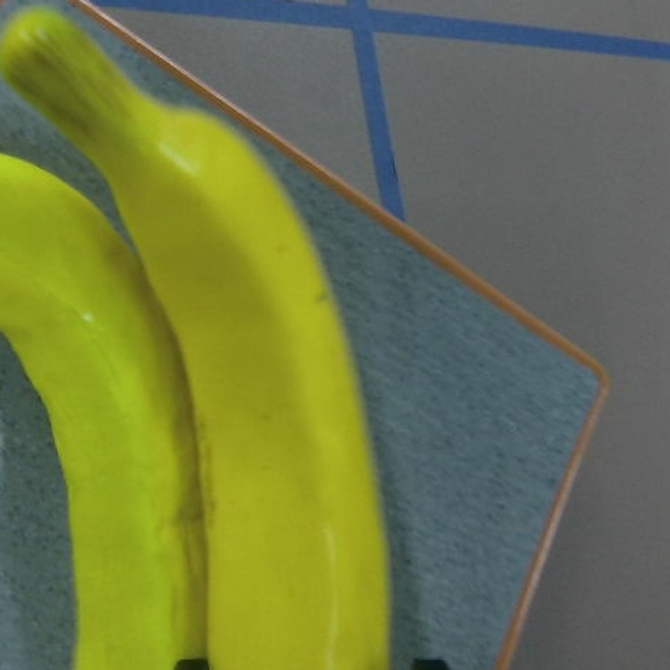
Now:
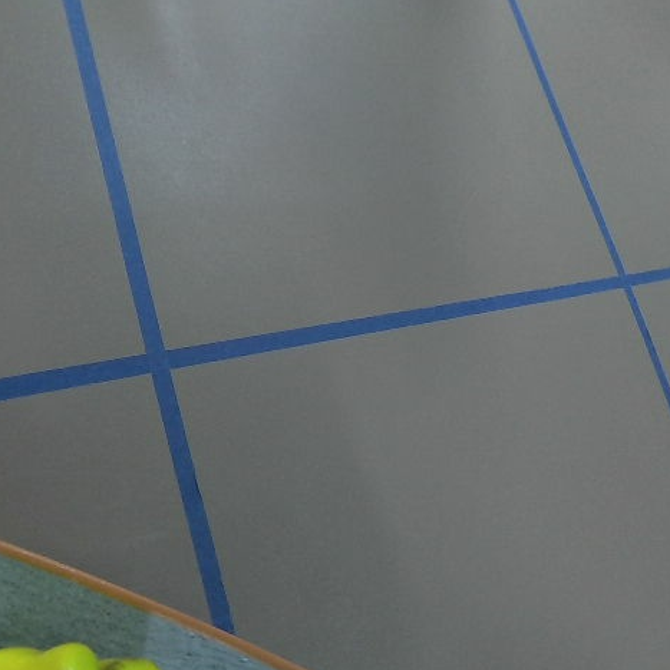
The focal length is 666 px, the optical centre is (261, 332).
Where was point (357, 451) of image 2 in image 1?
[572, 179]
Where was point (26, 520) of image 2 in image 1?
hidden
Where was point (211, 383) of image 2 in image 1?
[417, 59]
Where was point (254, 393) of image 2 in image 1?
[463, 84]
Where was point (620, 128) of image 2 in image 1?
out of view
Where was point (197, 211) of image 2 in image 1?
out of view
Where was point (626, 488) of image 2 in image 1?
out of view
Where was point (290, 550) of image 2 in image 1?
[487, 264]
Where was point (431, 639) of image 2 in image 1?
[630, 403]
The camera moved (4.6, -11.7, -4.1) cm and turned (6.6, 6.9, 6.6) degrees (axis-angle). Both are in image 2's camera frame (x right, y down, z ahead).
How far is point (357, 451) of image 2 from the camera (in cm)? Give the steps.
Same point in image 1: (572, 179)
Lens distortion: small
Without the rotation = (572, 179) rotated by (-6.6, -6.9, -6.6) degrees = (460, 235)
Shift in y = 235 − 451 = -216 px
Pixels from centre = 235 − 332 = -97 px
Depth = (focal length × move down − pixels from centre × move ahead) ÷ shift = (666 × (-11.7) − (-97) × (-4.1)) ÷ (-216) = (-7792.2 − 397.7) ÷ (-216) = -8189.9 ÷ (-216) = 37.9 cm
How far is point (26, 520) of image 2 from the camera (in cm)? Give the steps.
Same point in image 1: hidden, so can't triangulate
Depth by eye ≈ 29.2 cm
